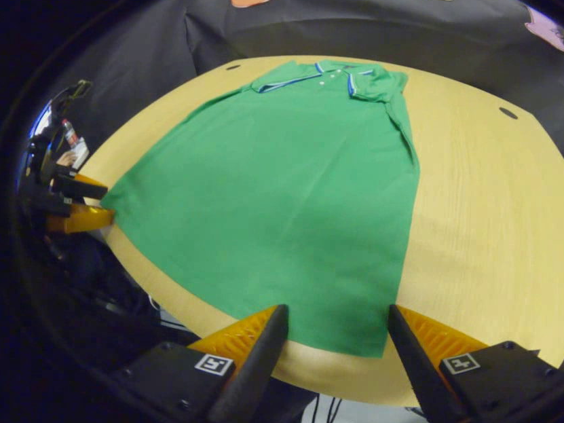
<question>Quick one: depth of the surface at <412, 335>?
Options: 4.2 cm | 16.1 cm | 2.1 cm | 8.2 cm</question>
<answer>8.2 cm</answer>
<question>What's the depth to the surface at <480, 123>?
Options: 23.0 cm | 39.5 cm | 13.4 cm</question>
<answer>23.0 cm</answer>
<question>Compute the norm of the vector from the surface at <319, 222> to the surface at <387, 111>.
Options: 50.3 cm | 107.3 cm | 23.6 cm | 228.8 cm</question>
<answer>23.6 cm</answer>
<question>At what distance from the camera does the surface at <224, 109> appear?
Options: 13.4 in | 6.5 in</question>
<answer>13.4 in</answer>
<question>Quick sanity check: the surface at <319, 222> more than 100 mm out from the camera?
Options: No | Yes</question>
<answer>Yes</answer>
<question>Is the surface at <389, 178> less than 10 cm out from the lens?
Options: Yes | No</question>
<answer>No</answer>
